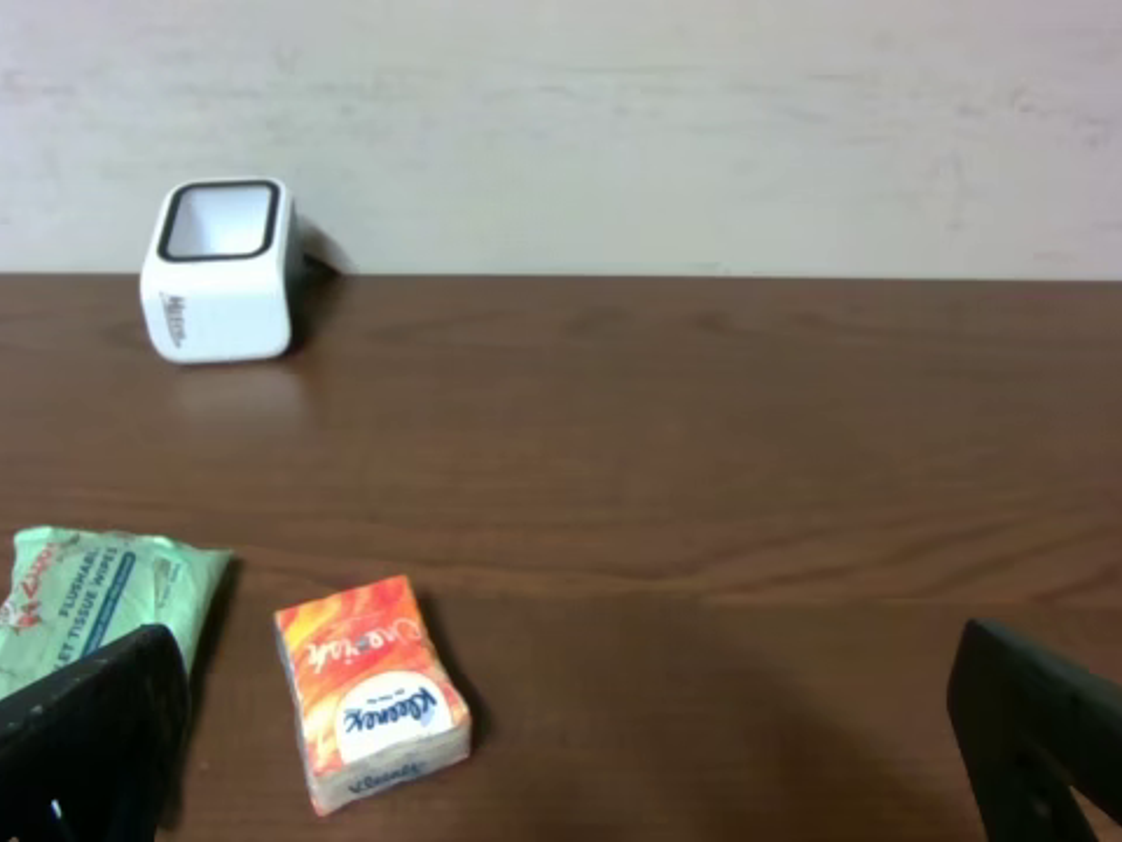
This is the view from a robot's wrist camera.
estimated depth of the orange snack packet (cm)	24
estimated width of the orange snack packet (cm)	5
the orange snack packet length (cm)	7
